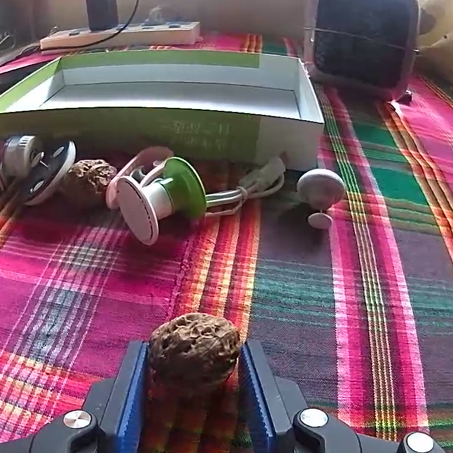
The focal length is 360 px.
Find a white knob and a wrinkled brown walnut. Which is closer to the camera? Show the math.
White knob: at (320, 188), depth ≈ 17.1 cm
Wrinkled brown walnut: at (195, 357), depth ≈ 10.2 cm
Depths: 10.2 < 17.1
Closer to the camera: wrinkled brown walnut
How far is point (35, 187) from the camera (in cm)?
18.5
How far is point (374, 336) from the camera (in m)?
0.133
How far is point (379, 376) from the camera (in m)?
0.120
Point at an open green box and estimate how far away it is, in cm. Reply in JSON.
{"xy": [135, 126], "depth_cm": 20.6}
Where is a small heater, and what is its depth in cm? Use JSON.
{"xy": [362, 33], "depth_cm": 26.7}
